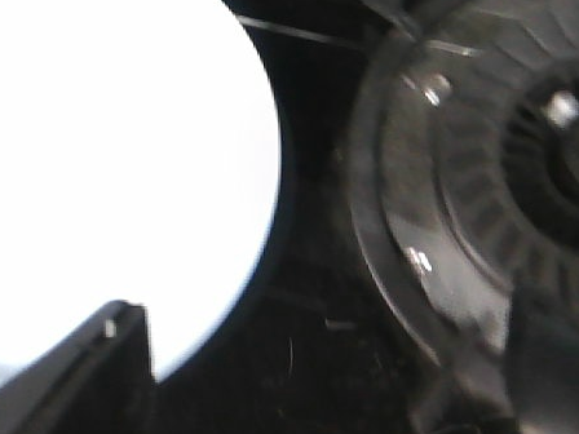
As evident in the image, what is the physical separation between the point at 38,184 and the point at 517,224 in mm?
188

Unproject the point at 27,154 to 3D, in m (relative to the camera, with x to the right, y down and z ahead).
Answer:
(-0.108, -0.026, 0.268)

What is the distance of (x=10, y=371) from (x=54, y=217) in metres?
0.06

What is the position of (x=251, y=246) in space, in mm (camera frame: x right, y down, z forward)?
(-14, 11, 236)

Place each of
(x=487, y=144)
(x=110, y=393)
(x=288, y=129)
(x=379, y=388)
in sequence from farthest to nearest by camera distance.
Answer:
(x=288, y=129) → (x=379, y=388) → (x=487, y=144) → (x=110, y=393)

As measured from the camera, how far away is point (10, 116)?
271 millimetres

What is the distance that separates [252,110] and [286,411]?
0.375 ft

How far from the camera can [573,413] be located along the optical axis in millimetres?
91

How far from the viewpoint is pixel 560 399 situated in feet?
0.31

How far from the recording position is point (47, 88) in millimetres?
273

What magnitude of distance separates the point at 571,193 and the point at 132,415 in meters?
0.17

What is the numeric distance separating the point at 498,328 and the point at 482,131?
2.76 inches

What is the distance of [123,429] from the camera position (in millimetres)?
106

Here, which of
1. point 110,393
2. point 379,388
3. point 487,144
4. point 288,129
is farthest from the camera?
point 288,129

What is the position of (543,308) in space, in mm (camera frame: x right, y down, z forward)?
(41, 15, 103)

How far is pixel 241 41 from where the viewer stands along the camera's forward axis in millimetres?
247

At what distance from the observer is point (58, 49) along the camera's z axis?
0.902 ft

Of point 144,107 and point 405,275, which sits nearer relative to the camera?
point 405,275

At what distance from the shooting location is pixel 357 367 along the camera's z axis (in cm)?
24.3

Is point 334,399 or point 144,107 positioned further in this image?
point 144,107

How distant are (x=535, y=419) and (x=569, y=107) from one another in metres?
0.15

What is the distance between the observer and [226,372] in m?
0.25
